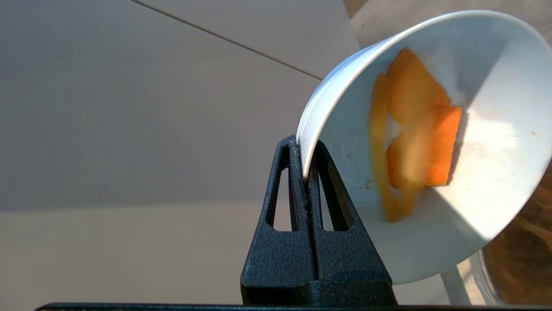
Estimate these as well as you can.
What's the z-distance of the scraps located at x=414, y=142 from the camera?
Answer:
approx. 15.0 centimeters
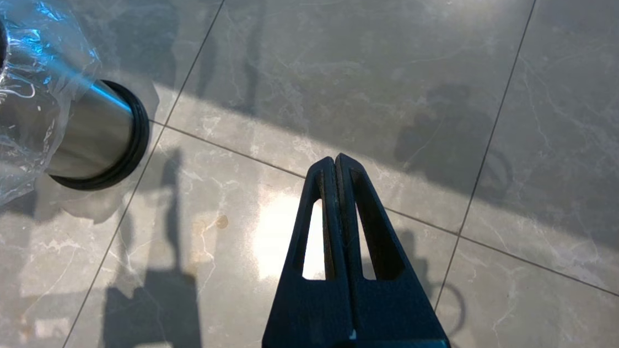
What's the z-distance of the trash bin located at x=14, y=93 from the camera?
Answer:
approx. 41.6 centimeters
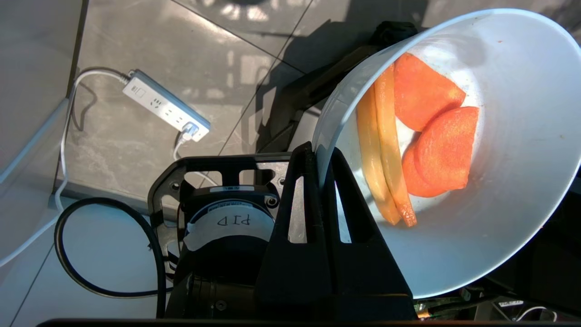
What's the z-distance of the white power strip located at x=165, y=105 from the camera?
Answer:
approx. 70.7 centimeters
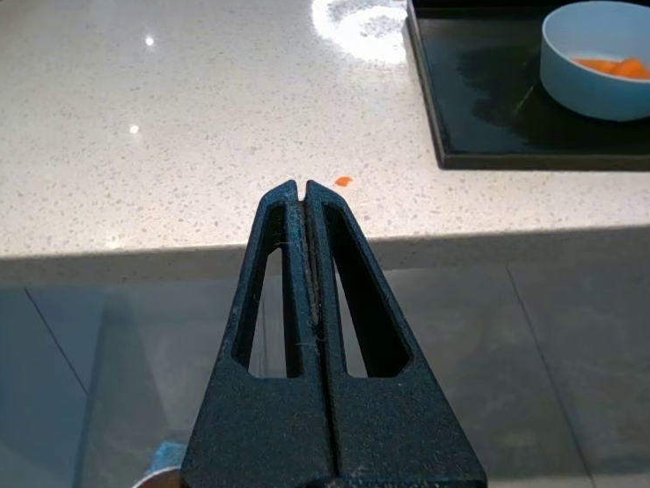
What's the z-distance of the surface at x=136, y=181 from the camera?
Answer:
approx. 43.2 centimeters
